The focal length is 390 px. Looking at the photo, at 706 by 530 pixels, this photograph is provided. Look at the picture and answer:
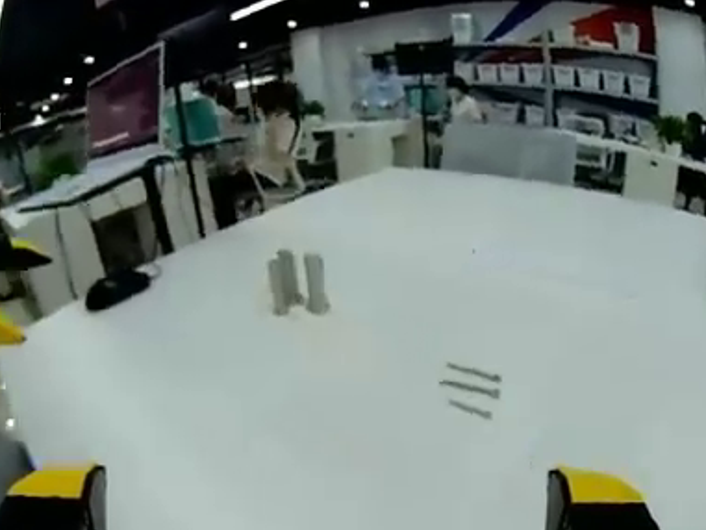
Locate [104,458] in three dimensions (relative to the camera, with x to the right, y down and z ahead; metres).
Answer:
(-0.198, 0.153, 0.241)

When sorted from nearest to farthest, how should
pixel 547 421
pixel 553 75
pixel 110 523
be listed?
pixel 110 523, pixel 547 421, pixel 553 75

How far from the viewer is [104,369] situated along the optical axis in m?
0.355

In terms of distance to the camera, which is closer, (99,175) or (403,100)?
(99,175)

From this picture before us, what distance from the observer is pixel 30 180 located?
9.618ft

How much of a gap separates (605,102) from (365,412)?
501.5 cm

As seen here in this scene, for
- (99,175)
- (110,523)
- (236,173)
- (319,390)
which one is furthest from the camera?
(236,173)

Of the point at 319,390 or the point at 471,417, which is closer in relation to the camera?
the point at 471,417

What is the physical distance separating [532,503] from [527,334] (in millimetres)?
199

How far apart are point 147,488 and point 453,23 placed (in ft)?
18.476

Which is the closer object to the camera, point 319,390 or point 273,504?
point 273,504

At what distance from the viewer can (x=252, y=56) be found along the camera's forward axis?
210.40 inches

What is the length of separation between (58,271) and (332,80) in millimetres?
5165

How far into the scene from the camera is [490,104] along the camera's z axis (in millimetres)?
4599

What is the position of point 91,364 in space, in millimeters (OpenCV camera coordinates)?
(-295, 108, 364)

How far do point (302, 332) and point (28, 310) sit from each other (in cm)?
296.5

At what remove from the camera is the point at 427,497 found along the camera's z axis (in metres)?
0.216

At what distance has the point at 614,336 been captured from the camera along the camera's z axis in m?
0.352

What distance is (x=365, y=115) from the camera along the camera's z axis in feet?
17.254

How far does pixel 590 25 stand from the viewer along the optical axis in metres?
3.584

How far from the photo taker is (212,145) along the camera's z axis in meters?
1.845

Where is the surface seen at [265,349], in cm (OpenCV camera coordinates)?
(-8.7, 8.4, 38.2)

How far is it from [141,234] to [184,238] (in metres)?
0.340
